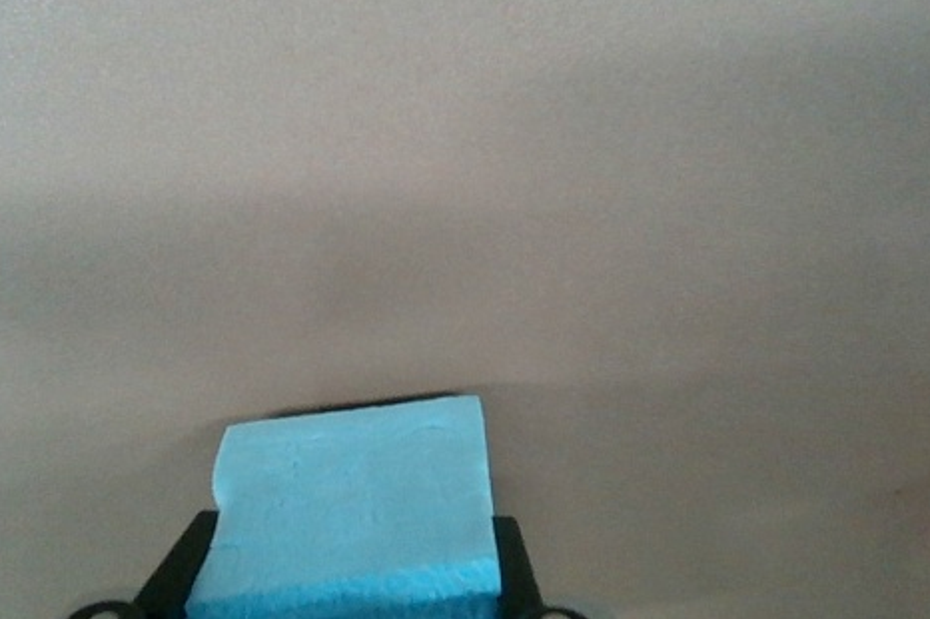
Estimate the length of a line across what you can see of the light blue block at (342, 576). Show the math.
Real size ~ 4.9 cm
Edges: (200, 576), (497, 576)
Size in the image = 497 - 200 = 297 px
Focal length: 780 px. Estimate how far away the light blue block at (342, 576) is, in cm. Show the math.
Depth = focal length * real size / size in the image = 780 * 4.9 / 297 = 12.9 cm
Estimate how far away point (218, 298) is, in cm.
17.4
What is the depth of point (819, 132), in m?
0.161
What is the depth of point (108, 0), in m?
0.155
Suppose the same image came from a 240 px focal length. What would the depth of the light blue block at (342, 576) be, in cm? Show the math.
Depth = focal length * real size / size in the image = 240 * 4.9 / 297 = 4.0 cm
